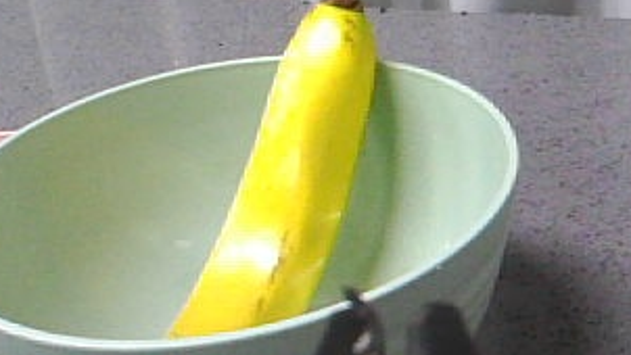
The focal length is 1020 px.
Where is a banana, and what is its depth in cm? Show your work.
Position in the image: (260, 274)
Opposite edges: (248, 159), (347, 199)
Size in the image = √((347 - 248)² + (199 - 159)²) = 107 px
Physical size ≈ 4.2 cm
Depth = focal length · physical size / size in the image = 1020 · 4.2 / 107 = 40.0 cm
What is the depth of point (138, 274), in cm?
41.5
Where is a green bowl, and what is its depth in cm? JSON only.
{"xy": [69, 243], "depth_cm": 40.1}
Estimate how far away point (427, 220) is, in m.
0.407
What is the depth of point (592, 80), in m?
0.622
